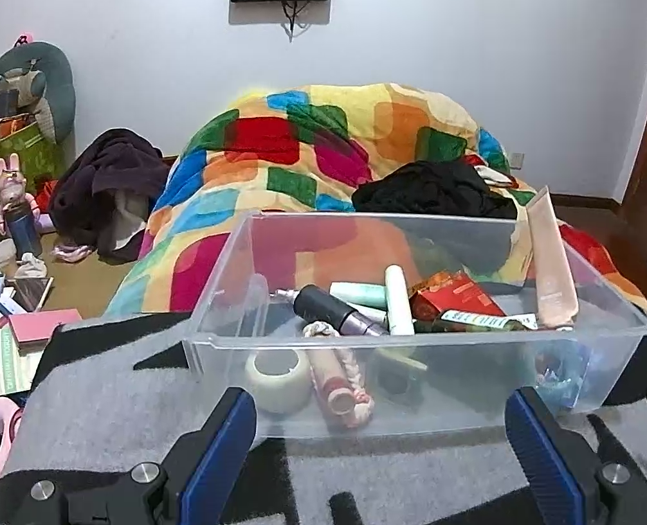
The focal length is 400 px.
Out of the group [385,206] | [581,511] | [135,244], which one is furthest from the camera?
[135,244]

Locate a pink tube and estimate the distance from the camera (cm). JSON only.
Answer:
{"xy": [552, 267], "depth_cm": 26.6}

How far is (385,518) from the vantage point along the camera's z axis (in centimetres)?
15.7

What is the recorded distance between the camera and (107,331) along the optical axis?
282 millimetres

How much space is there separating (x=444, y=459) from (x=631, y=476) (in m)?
0.148

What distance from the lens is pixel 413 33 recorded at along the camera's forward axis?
1501mm

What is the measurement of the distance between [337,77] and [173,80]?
0.718 m

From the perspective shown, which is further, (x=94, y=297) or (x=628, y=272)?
(x=628, y=272)

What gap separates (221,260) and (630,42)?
248.1 cm

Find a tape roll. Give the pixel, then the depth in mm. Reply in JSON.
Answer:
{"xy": [279, 376], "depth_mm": 176}

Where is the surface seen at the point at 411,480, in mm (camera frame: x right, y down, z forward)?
(42, 112, 176)

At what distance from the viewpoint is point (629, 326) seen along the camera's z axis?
0.188 m

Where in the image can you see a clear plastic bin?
(607, 299)

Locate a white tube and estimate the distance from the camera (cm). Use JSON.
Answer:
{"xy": [399, 299], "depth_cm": 26.9}

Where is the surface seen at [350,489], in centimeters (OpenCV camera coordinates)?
(1.0, 11.3, 17.4)

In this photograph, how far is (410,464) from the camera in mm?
186

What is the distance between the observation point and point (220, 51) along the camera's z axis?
1468 millimetres

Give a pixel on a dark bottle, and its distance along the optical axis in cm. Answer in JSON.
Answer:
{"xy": [330, 309], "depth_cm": 27.2}

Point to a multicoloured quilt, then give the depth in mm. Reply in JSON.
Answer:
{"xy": [318, 145], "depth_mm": 821}

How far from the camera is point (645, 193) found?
5.673 feet

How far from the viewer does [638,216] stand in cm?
180.2

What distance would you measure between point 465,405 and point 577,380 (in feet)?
0.236
